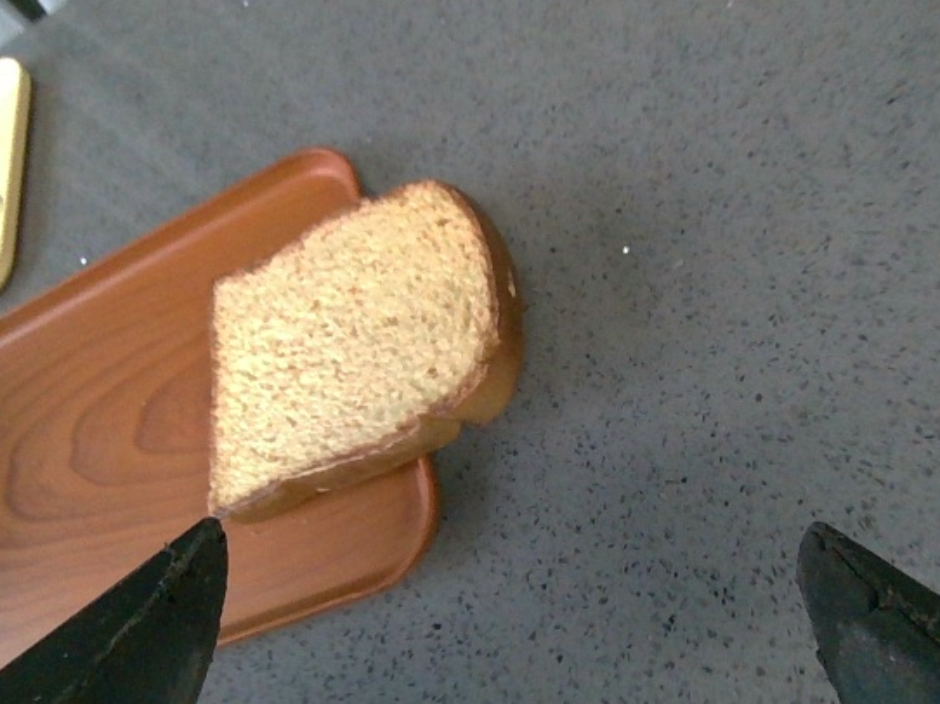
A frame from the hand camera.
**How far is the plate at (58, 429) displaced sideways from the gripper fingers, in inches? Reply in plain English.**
The side offset from the fingertips to the plate at (58, 429) works out to 8.6 in to the left.

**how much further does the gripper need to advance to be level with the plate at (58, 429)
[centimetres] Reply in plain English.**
Counting only the direction the gripper points, the plate at (58, 429) is ahead of the jaw tips by 22.3 cm.

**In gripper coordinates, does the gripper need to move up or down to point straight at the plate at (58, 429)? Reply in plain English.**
In the tool frame, pointing straight at the plate at (58, 429) requires the gripper to move down.

